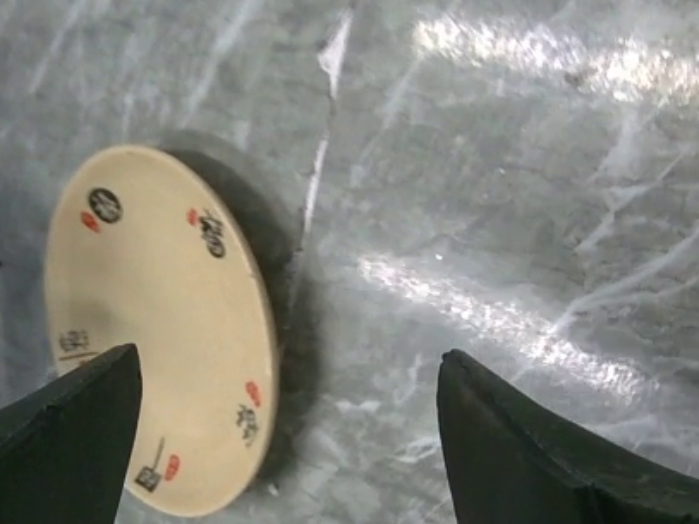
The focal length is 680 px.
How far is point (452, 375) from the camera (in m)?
0.128
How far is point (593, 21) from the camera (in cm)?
15.9
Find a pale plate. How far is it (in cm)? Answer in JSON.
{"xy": [151, 267], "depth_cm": 28.6}
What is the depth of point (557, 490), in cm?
7.4
